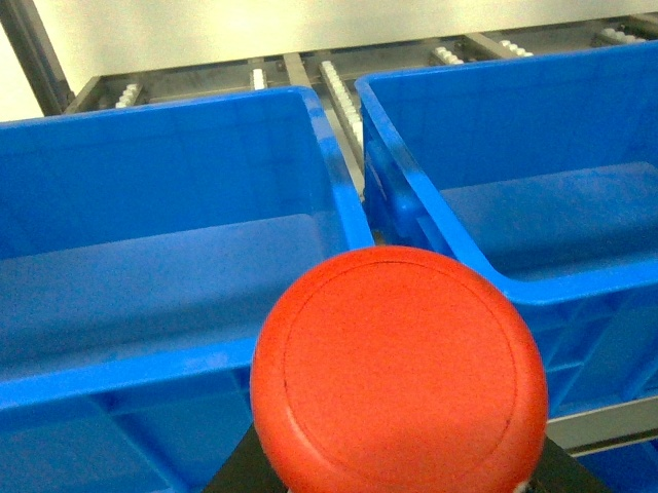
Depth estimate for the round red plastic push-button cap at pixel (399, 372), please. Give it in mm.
~66 millimeters
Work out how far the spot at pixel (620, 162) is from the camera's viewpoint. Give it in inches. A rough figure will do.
~22 inches
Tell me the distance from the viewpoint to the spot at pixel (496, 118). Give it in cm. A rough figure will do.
~48 centimeters
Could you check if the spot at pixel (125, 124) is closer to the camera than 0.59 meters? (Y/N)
Y
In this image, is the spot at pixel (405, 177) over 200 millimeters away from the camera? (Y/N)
Y
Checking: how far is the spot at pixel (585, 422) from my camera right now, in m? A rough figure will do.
~0.31 meters
